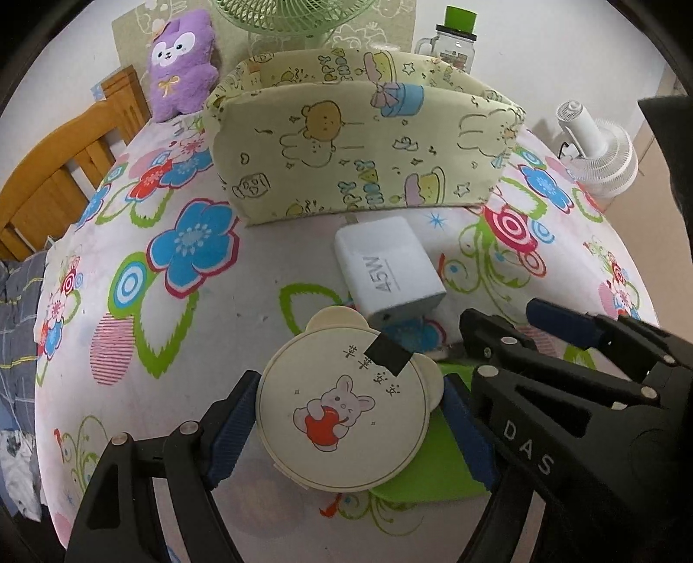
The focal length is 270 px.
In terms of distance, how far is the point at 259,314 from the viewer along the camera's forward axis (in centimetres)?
15.0

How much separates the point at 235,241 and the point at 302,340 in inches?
4.09

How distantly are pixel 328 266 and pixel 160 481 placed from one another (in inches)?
6.87

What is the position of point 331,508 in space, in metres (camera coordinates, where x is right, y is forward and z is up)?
(-0.009, 0.104, -0.103)

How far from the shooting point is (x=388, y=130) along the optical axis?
0.12 m

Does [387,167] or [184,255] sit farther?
[184,255]

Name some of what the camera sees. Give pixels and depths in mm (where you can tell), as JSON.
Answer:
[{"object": "green disc", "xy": [433, 467], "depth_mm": 108}, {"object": "wooden chair", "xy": [65, 173]}, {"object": "purple plush toy", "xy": [182, 65]}, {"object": "green lid", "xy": [461, 18]}, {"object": "yellow-green fabric box", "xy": [346, 143], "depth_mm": 127}, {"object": "small white fan", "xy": [602, 151]}]

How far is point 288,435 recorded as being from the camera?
9.6 cm

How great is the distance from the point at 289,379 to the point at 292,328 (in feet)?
0.15

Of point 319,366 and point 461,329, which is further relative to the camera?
point 461,329

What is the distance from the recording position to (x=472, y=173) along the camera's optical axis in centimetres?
15.8

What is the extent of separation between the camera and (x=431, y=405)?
105 mm

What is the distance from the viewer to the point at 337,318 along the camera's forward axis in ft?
0.40

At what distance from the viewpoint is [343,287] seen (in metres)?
0.16

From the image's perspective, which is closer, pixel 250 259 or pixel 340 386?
pixel 340 386

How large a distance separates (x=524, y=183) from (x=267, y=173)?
265 millimetres

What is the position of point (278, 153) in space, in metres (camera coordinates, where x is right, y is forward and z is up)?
(-0.039, 0.126, 0.082)

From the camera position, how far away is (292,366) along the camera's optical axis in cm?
10.9
